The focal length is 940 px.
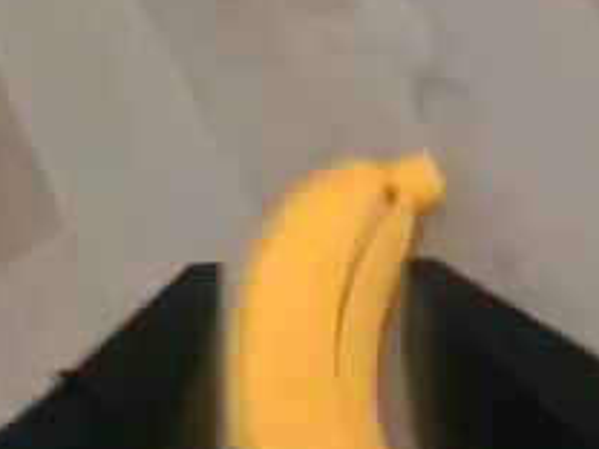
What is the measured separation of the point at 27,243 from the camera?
244 mm

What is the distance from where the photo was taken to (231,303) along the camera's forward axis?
9.05 inches

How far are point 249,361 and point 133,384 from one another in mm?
126

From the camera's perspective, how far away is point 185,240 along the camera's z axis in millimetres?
234

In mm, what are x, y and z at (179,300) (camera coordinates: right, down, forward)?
(-12, 7, 92)

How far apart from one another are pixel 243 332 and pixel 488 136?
0.241 ft

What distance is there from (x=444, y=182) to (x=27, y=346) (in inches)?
4.50

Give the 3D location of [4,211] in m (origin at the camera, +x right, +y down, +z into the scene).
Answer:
(-0.080, -0.003, 0.247)

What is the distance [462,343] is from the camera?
85mm

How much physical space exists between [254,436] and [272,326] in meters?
0.023

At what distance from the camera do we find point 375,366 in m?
0.203

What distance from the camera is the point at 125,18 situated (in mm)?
246

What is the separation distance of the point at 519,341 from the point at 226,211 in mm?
154

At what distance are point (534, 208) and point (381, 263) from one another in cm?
4.0

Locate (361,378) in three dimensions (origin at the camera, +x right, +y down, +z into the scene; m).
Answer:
(0.012, 0.031, 0.197)

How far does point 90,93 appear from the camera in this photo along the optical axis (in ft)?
0.805

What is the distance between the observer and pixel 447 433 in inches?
3.56

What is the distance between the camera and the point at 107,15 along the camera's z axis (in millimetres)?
247
